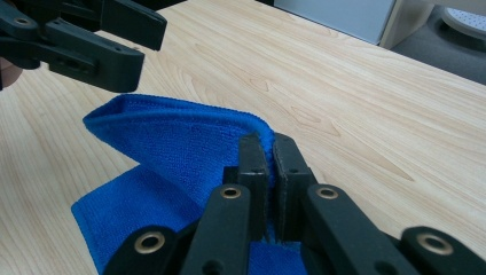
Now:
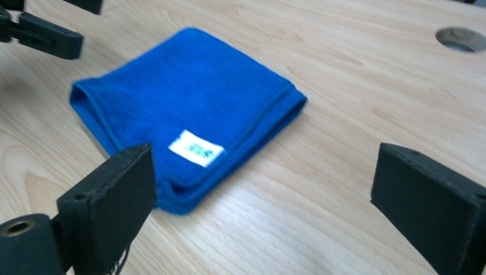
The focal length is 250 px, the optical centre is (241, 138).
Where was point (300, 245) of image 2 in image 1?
out of view
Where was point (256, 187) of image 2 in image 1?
out of view
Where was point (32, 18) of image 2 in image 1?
moved
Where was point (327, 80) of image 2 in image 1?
[370, 201]
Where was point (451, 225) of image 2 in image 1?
on the gripper
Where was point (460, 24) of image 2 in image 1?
out of view
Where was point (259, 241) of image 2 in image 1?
out of view
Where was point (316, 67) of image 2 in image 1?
[357, 177]
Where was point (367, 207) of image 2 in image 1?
out of view
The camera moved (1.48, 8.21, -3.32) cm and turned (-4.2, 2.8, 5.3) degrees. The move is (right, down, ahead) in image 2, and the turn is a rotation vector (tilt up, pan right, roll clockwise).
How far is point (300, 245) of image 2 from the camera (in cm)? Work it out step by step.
In image 1: out of view, so can't triangulate
Estimated depth: about 15.2 cm
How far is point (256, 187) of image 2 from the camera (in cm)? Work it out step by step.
In image 1: out of view, so can't triangulate
Estimated depth: about 17.7 cm
